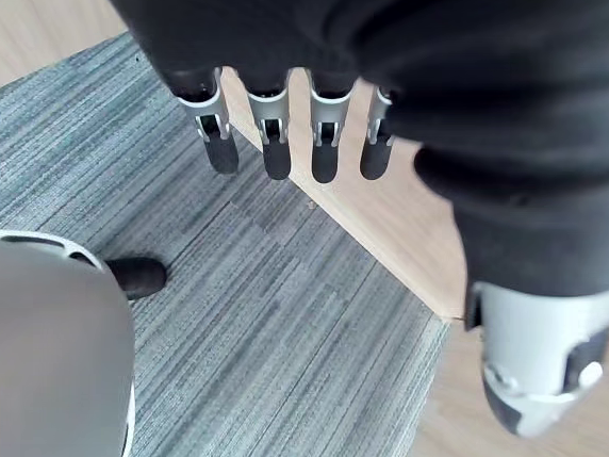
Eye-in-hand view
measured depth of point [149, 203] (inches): 22
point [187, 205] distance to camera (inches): 23
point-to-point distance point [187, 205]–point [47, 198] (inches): 8
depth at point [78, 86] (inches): 22
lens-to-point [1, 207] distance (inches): 20
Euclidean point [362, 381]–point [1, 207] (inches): 27
